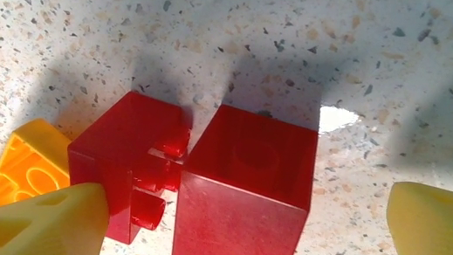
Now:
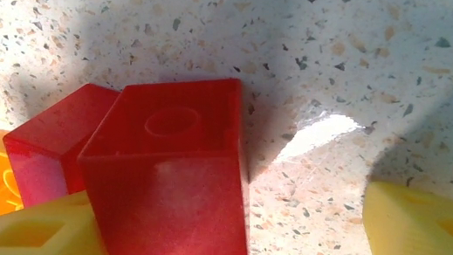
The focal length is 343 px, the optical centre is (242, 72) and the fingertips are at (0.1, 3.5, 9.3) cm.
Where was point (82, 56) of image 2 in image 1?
[71, 32]
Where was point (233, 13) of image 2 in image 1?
out of view
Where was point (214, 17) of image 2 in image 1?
[203, 0]
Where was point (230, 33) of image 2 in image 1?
[217, 16]
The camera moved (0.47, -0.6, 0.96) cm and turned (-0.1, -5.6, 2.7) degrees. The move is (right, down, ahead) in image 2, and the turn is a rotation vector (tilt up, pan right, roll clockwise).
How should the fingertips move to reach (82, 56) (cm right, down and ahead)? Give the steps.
Same point in image 1: (71, 32)
Lens distortion: small
Without the rotation = (71, 32) rotated by (0.1, 5.6, -2.7) degrees = (109, 40)
Disparity in x = 109 − 82 = 27 px
Pixels from centre = 109 − 242 = -133 px
Depth = (focal length × move right − pixels from centre × move ahead) / disparity = (343 × 0.47 − (-133) × 0.96) / 27 = (161.21 − (-127.68)) / 27 = 288.89 / 27 = 10.7 cm
Right of the camera = (x − centre x) × depth / focal length = (82 − 242) × 10.7 / 343 = -5.0 cm
Down from the camera = (y − centre y) × depth / focal length = (56 − 72) × 10.7 / 343 = -0.5 cm
Offset = (right, down, depth) − fingertips = (-5.0, -0.5, 10.7) − (0.1, 3.5, 9.3) = (-5.1, -4.0, 1.4) cm
If I closed now, would that point be between the fingertips? no
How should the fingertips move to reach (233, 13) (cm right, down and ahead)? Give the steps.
Same point in image 1: out of view, so can't triangulate
Depth ≈ 8.5 cm
Right of the camera = (x − centre x) × depth / focal length = (233 − 242) × 8.5 / 343 = -0.2 cm
Down from the camera = (y − centre y) × depth / focal length = (13 − 72) × 8.5 / 343 = -1.5 cm
Offset = (right, down, depth) − fingertips = (-0.2, -1.5, 8.5) − (0.1, 3.5, 9.3) = (-0.3, -5.0, -0.8) cm
If I closed now, would that point be between the fingertips? no
